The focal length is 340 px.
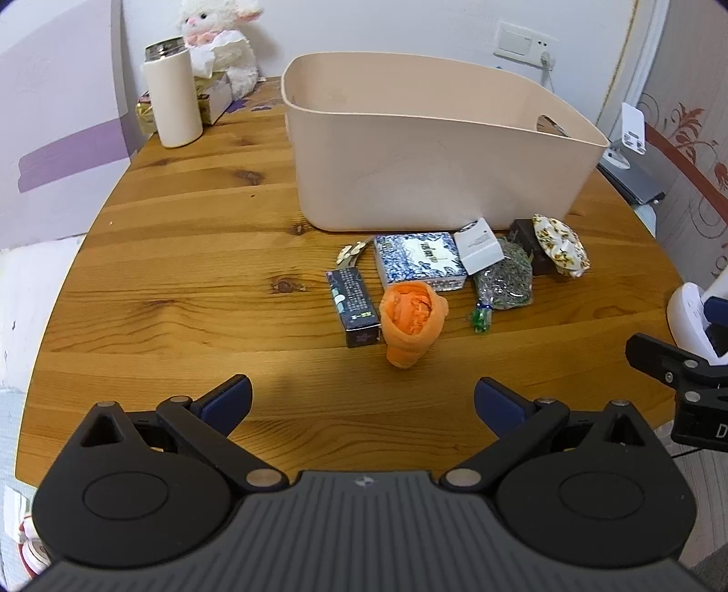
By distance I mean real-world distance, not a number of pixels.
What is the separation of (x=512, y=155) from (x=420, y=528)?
0.247 meters

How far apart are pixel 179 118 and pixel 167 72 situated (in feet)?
0.234

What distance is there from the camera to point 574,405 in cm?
20.5

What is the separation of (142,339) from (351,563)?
0.788ft

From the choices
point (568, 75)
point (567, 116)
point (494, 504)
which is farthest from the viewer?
point (568, 75)

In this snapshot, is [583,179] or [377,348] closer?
[377,348]

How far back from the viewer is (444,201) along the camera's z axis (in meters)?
0.259

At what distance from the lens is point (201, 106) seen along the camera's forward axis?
0.394 meters

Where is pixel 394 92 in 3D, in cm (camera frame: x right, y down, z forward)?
(3.5, -24.2, 34.9)

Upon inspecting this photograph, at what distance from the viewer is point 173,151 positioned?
14.78 inches

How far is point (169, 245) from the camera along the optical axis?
10.67 inches

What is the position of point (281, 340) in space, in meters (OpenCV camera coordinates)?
(-0.056, 0.029, 0.225)

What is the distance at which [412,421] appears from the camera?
196 mm

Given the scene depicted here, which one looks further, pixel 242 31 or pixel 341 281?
pixel 242 31

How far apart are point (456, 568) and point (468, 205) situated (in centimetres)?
26.5

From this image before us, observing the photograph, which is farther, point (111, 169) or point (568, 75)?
point (568, 75)

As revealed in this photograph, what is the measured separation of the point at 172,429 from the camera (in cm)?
7.4

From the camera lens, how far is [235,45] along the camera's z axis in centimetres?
41.0

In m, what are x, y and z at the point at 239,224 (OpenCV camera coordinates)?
(-0.115, -0.066, 0.291)

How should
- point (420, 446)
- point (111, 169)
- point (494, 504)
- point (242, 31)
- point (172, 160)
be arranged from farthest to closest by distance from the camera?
point (111, 169) → point (242, 31) → point (172, 160) → point (420, 446) → point (494, 504)

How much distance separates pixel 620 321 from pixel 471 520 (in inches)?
12.05

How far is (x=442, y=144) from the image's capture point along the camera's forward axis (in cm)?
21.0

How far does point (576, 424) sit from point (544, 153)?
0.217 meters
